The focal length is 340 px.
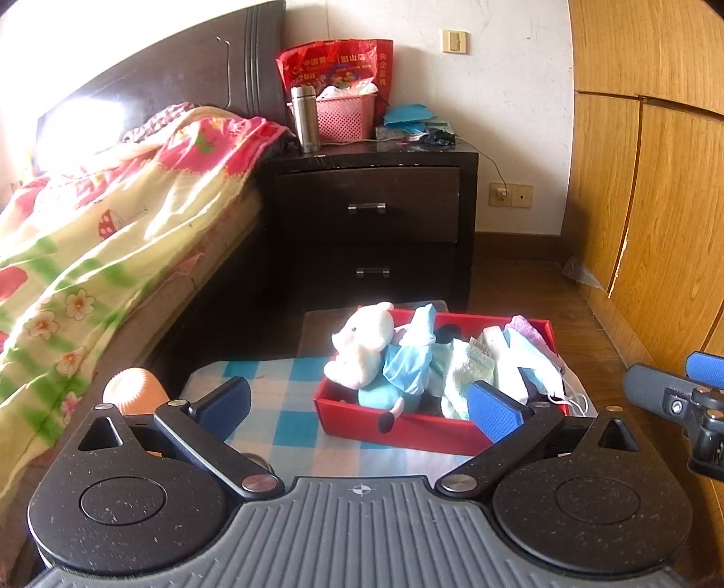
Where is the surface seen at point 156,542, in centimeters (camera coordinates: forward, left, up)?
(3.9, 3.5, -4.0)

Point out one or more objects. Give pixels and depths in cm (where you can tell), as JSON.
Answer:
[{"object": "red box", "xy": [398, 430]}, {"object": "white plush toy", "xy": [362, 348], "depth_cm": 34.4}, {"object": "checked cloth", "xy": [290, 403], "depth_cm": 44.2}]

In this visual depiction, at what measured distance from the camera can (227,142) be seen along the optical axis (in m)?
0.767

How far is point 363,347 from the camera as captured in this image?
347mm

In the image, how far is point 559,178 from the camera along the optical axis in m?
1.034

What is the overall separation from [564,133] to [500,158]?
0.273m

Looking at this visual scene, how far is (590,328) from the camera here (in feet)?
2.871

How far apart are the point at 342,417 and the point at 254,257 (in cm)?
56.5

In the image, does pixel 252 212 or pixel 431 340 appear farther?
pixel 252 212

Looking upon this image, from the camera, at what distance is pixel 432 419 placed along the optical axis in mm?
325

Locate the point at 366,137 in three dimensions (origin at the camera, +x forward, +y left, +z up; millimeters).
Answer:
(889, -13, 485)

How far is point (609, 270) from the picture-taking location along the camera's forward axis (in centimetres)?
80.6

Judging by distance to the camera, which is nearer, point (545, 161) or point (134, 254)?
point (134, 254)

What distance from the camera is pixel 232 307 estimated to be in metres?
0.705

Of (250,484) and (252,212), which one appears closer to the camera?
(250,484)

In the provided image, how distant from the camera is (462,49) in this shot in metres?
0.846

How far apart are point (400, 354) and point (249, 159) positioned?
2.073ft

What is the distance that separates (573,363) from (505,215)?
63.1 cm
